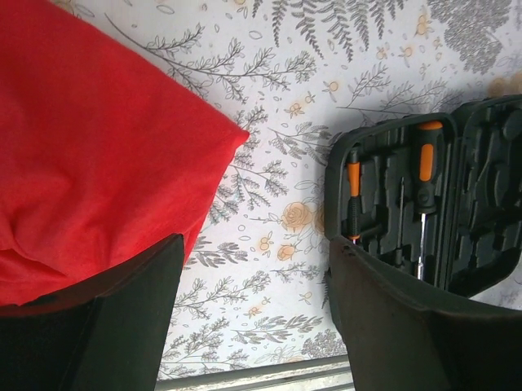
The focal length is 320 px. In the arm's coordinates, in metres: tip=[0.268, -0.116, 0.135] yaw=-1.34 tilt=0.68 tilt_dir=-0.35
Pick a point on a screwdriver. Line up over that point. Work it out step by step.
Screwdriver: pixel (428, 134)
Where the gripper would land: (206, 189)
Gap right in the image ≈ 0.214 m
Gap up in the image ≈ 0.030 m
Image right, in the arm's axes = (cos(yaw), sin(yaw)) = (cos(-1.34), sin(-1.34)) = (0.229, -0.973)
Image up, in the arm's axes = (-sin(yaw), cos(yaw)) = (0.973, 0.229)
Move = gap right · image right + gap up · image up = 0.214 · (0.229, -0.973) + 0.030 · (0.973, 0.229) = (0.078, -0.201) m
Goal = tip + move = (0.268, -0.116) + (0.078, -0.201) = (0.346, -0.317) m
Distance to move = √(0.078² + (-0.201)²) = 0.216 m
Already lined up (within 0.02 m)? 0.216 ≥ 0.02, so no
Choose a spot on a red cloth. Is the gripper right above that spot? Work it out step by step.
Red cloth: pixel (115, 156)
Where the gripper would land: (206, 189)
Gap right in the image ≈ -0.056 m
Gap up in the image ≈ 0.027 m
Image right, in the arm's axes = (cos(yaw), sin(yaw)) = (cos(-1.34), sin(-1.34)) = (0.229, -0.973)
Image up, in the arm's axes = (-sin(yaw), cos(yaw)) = (0.973, 0.229)
Move = gap right · image right + gap up · image up = -0.056 · (0.229, -0.973) + 0.027 · (0.973, 0.229) = (0.013, 0.061) m
Goal = tip + move = (0.268, -0.116) + (0.013, 0.061) = (0.281, -0.055) m
Distance to move = √(0.013² + 0.061²) = 0.062 m
Lined up (within 0.02 m)? 0.062 ≥ 0.02, so no
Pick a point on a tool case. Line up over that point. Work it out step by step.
Tool case: pixel (474, 227)
Where the gripper would land: (206, 189)
Gap right in the image ≈ 0.348 m
Gap up in the image ≈ -0.096 m
Image right, in the arm's axes = (cos(yaw), sin(yaw)) = (cos(-1.34), sin(-1.34)) = (0.229, -0.973)
Image up, in the arm's axes = (-sin(yaw), cos(yaw)) = (0.973, 0.229)
Move = gap right · image right + gap up · image up = 0.348 · (0.229, -0.973) + (-0.096) · (0.973, 0.229) = (-0.014, -0.361) m
Goal = tip + move = (0.268, -0.116) + (-0.014, -0.361) = (0.254, -0.477) m
Distance to move = √((-0.014)² + (-0.361)²) = 0.361 m
Already lined up (within 0.02 m)? 0.361 ≥ 0.02, so no
